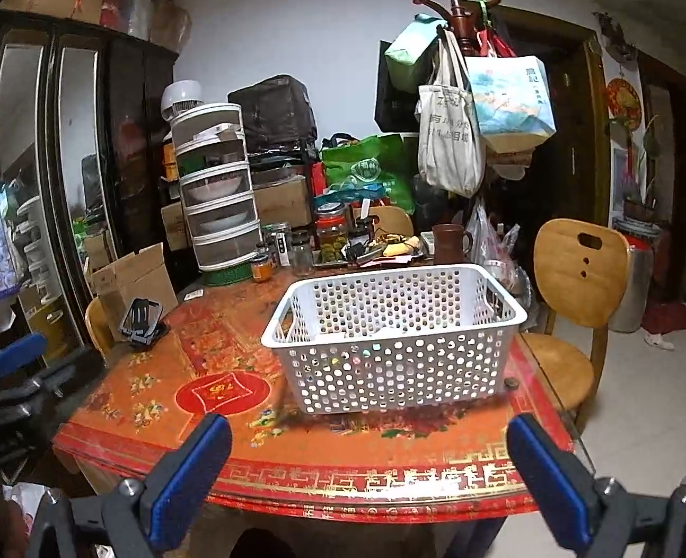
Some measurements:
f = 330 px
### What's the z-distance of point (x=315, y=58) from the camera? Use centimeters. Reply in plain English.
Looking through the camera, point (x=315, y=58) is about 155.3 cm away.

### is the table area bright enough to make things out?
Yes, the table is lit well enough to see what's on it clearly.

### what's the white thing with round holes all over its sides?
It's a plastic basket.

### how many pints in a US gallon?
There are 8 US pints in a US gallon.

### Need depth of the wooden chair at (x=574, y=295) from the camera. Use centimeters. Reply in plain English.
The distance between the camera and the wooden chair at (x=574, y=295) comes out to 96.9 cm.

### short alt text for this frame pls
Robot grippers facing a cluttered dining table

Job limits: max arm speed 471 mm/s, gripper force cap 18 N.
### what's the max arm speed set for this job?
The max arm speed is 471 mm/s.

### What's farther from the viewpoint: point (x=275, y=105) or point (x=482, y=347)? Reply in plain English.
Comparing point (x=275, y=105) with point (x=482, y=347), the object at greater depth is point (x=275, y=105).

